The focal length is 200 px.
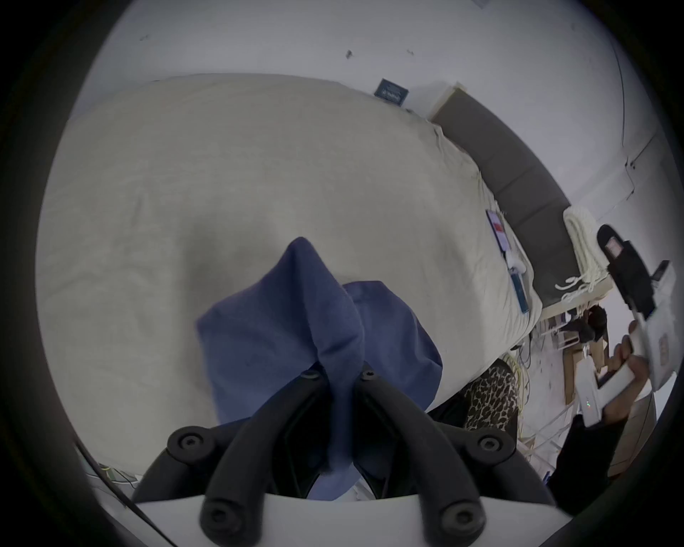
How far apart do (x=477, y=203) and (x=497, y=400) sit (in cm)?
59.6

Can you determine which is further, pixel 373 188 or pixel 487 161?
pixel 487 161

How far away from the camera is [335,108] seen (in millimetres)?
485

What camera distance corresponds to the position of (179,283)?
0.18 meters

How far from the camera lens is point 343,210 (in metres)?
0.31

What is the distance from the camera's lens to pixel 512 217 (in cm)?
57.9

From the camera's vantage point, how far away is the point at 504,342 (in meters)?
0.38

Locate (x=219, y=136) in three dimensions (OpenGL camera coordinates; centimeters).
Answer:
(-23.0, 25.7, -27.4)

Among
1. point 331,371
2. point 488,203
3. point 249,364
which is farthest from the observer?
point 488,203

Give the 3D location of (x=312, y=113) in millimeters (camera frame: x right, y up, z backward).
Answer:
(-81, 426, -420)

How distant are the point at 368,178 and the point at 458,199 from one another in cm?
32.0

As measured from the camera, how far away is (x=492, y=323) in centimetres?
37.9

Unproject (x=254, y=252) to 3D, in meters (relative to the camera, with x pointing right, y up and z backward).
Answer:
(-0.107, 0.027, -0.231)

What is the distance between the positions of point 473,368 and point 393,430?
0.38 metres

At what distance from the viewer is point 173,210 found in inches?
7.90

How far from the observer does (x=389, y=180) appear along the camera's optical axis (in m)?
0.40

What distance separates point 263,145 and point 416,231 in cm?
33.2

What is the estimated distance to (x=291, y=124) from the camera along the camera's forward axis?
36.3 centimetres

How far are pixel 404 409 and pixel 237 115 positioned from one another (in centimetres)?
54.1

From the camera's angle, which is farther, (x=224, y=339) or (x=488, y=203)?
(x=488, y=203)

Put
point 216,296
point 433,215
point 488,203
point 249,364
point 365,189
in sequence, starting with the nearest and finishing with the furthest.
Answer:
point 249,364, point 216,296, point 365,189, point 433,215, point 488,203

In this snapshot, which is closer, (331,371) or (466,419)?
(331,371)

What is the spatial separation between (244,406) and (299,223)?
0.23 metres
